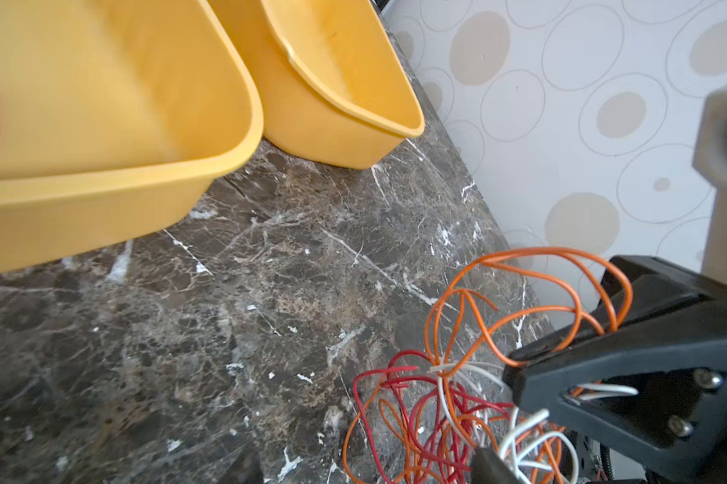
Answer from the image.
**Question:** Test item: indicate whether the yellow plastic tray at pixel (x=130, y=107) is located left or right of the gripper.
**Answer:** left

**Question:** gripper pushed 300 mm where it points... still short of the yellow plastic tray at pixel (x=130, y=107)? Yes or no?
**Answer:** no

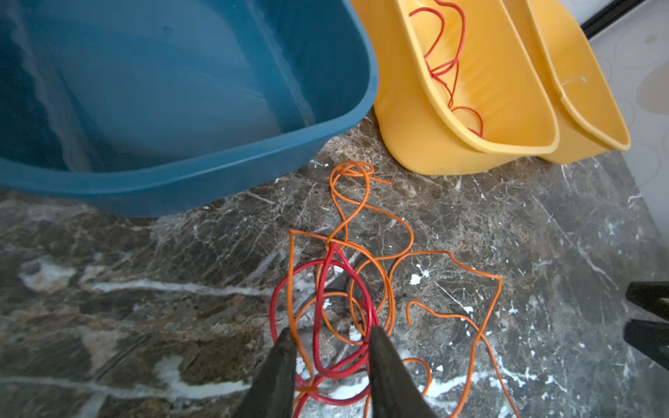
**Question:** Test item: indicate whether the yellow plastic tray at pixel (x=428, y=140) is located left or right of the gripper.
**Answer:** right

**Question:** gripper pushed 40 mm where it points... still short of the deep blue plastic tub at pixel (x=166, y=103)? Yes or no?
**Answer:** yes

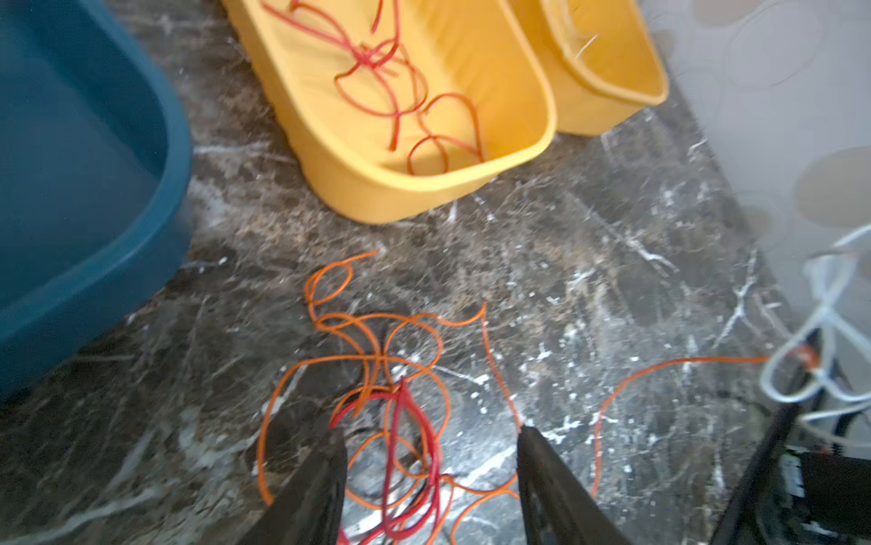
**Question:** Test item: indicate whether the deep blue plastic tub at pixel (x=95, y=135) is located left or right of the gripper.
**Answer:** left

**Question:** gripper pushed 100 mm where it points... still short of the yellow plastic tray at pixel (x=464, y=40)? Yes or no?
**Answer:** yes

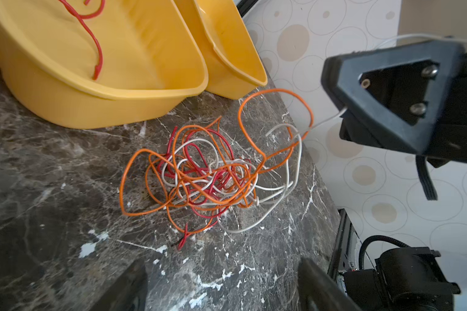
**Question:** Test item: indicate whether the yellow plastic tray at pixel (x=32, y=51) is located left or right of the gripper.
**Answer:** left

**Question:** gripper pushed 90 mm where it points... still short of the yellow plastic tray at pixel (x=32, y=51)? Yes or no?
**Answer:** no

